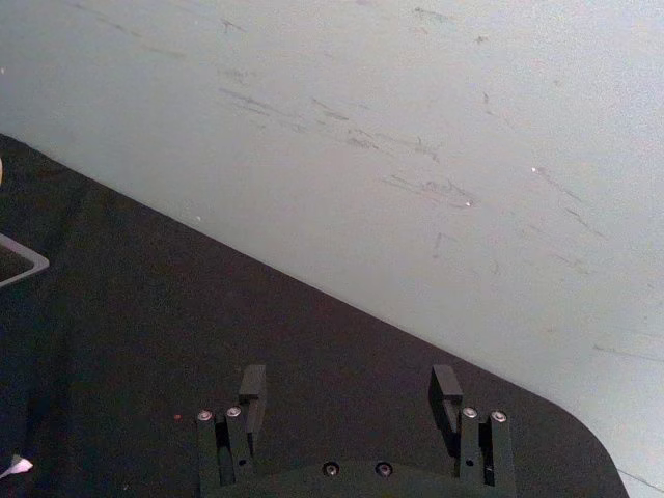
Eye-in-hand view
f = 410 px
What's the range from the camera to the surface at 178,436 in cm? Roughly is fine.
27 cm.
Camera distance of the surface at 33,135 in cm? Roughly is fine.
50 cm.
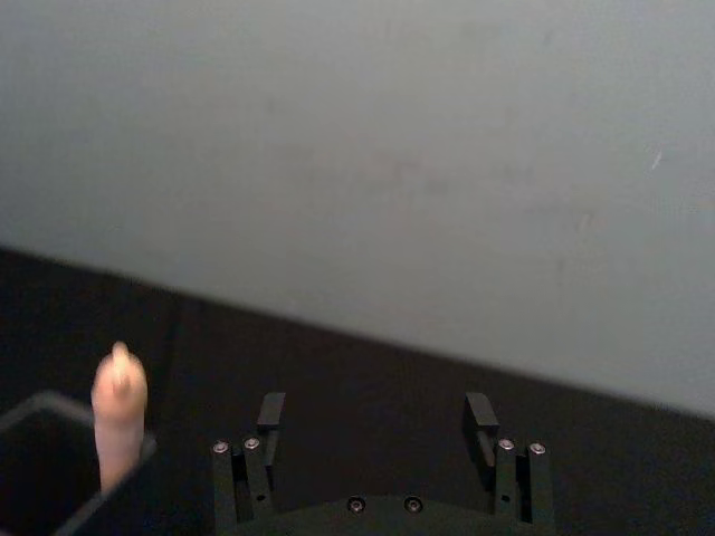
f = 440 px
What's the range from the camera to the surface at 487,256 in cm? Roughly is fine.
39 cm.
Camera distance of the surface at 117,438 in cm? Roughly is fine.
15 cm.
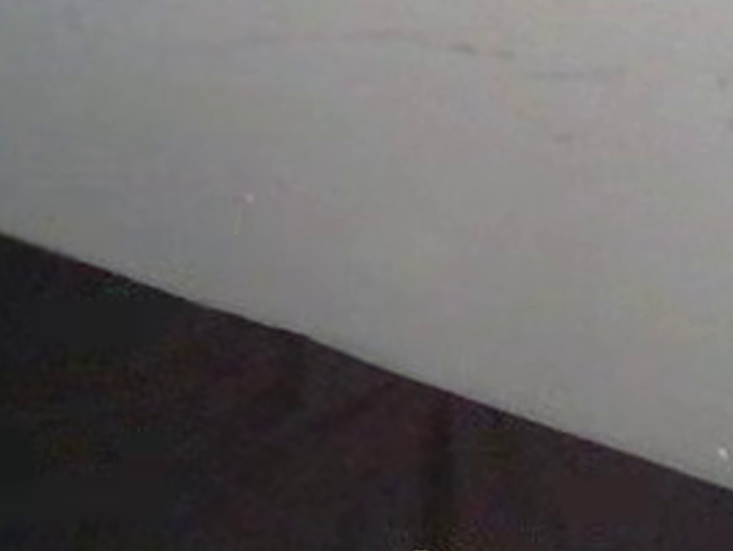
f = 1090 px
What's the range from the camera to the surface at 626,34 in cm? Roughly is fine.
44 cm.
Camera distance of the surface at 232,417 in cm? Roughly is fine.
54 cm.
